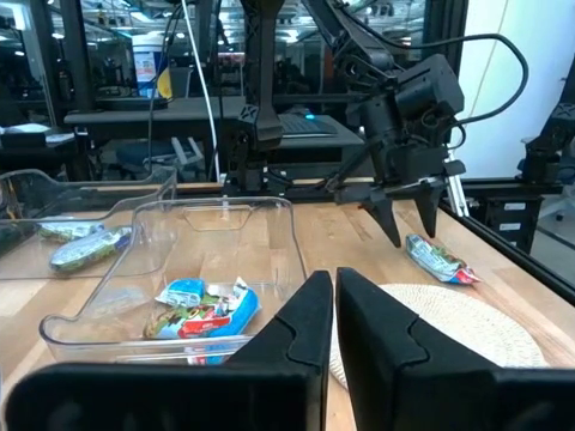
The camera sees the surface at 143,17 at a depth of 1.3 meters.
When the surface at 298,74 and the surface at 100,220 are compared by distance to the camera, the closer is the surface at 100,220.
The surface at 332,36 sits 0.5 meters from the camera.
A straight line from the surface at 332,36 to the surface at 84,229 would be 0.4 meters long.
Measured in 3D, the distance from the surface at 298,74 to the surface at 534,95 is 1.6 meters.
